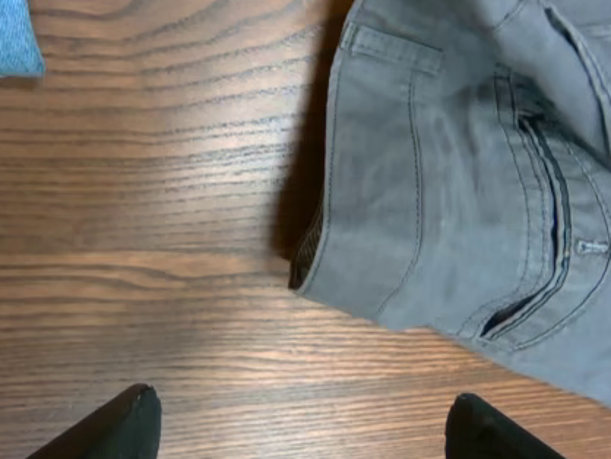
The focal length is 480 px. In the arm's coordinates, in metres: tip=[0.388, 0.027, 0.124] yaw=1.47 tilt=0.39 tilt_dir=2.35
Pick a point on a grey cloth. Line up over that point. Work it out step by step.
Grey cloth: at (544, 221)
Spot straight below the gripper: (232, 270)
Gap right in the image ≈ 0.142 m
Gap up in the image ≈ 0.023 m
Image right, in the arm's axes = (cos(yaw), sin(yaw)) = (cos(1.47), sin(1.47)) = (0.101, 0.995)
Image up, in the arm's axes = (-sin(yaw), cos(yaw)) = (-0.995, 0.101)
Move = gap right × image right + gap up × image up = 0.142 × (0.101, 0.995) + 0.023 × (-0.995, 0.101) = (-0.009, 0.144) m
Target = tip + move = (0.388, 0.027) + (-0.009, 0.144) = (0.379, 0.171) m
Length of the move = √((-0.009)² + 0.144²) = 0.144 m
Already lined up (within 0.02 m)? 0.144 ≥ 0.02, so no
